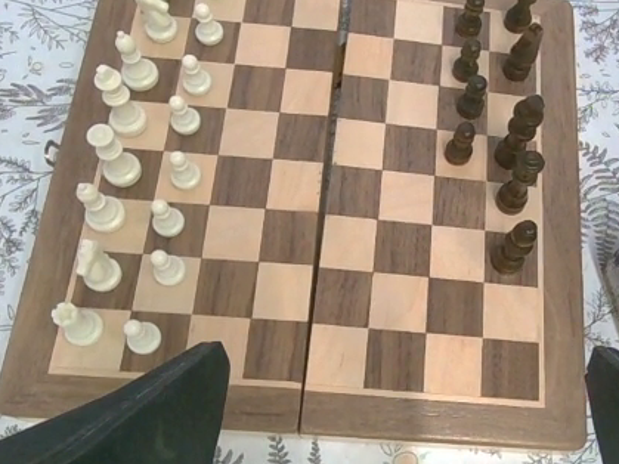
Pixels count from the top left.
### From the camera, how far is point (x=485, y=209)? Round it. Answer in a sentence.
Seen from the camera, point (x=485, y=209) lies at a depth of 35 cm.

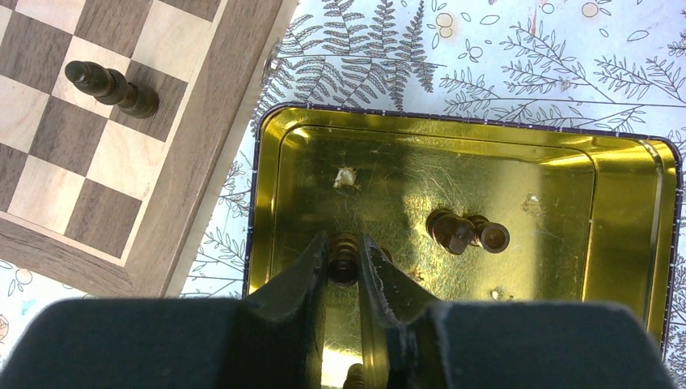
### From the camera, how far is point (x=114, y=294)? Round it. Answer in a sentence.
Seen from the camera, point (x=114, y=294) lies at a depth of 17 cm.

